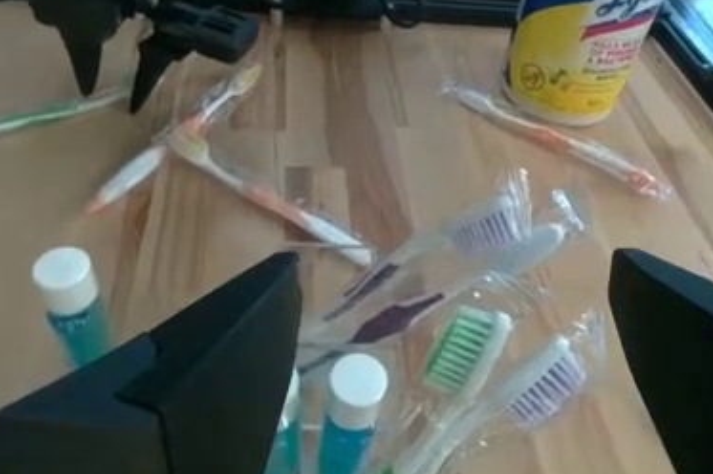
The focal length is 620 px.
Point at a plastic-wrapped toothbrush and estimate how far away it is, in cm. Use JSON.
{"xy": [555, 140], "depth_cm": 51.7}
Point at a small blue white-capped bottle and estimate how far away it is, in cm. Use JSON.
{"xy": [62, 272], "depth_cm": 26.0}
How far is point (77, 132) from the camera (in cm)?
45.0
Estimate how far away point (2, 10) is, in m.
0.55
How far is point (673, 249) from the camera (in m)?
0.45
